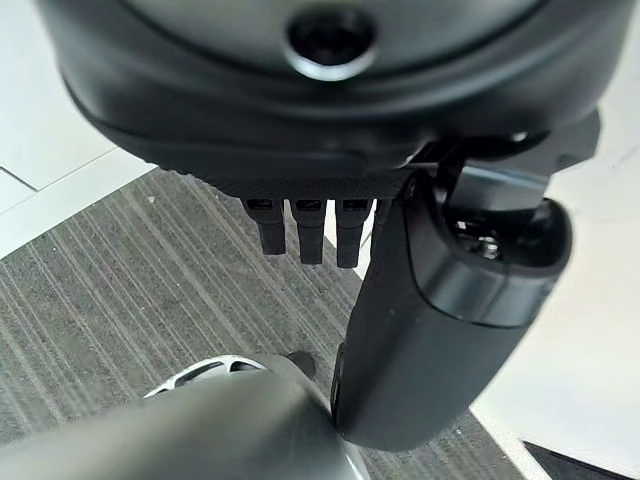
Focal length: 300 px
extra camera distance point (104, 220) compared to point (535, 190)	22.0 inches
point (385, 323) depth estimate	2.7 inches
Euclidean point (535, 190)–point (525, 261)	0.5 inches
